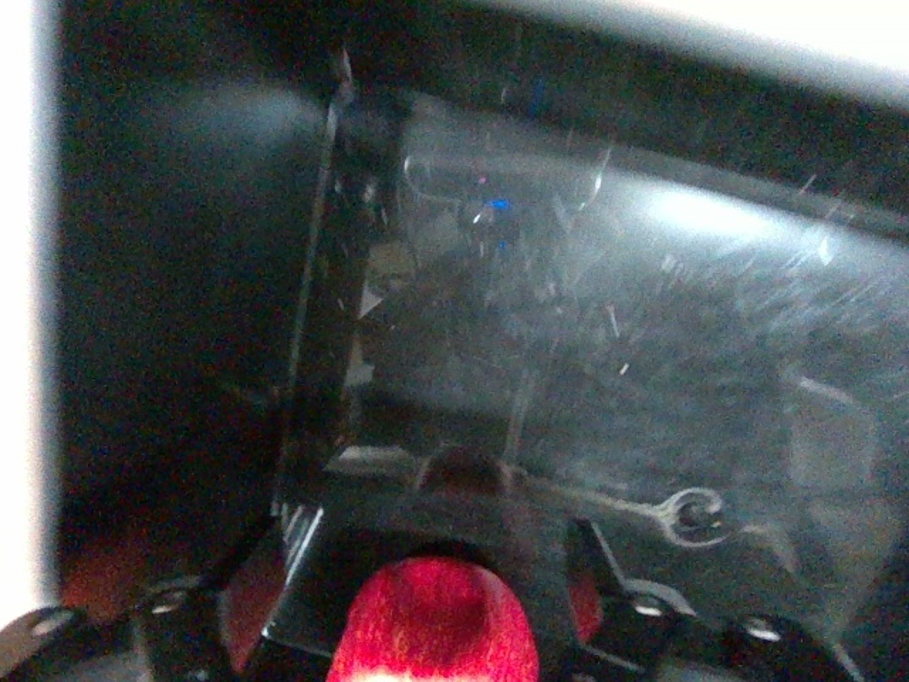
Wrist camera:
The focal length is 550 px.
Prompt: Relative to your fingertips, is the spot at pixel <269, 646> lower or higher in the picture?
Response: Lower.

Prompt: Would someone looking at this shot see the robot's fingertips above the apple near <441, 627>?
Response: Yes.

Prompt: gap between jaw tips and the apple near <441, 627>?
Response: Approximately 2.5 cm.

